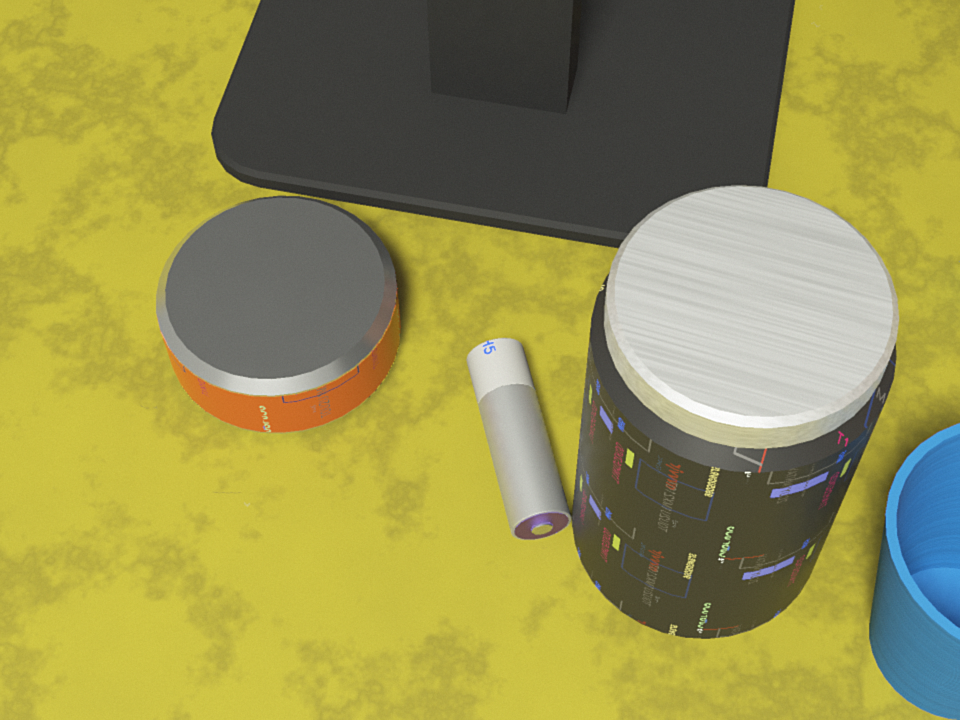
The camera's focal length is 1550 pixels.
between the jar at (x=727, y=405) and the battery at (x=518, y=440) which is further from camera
The battery

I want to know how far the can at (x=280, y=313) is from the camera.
~21.2 inches

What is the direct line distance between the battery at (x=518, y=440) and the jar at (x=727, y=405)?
~5.7 inches

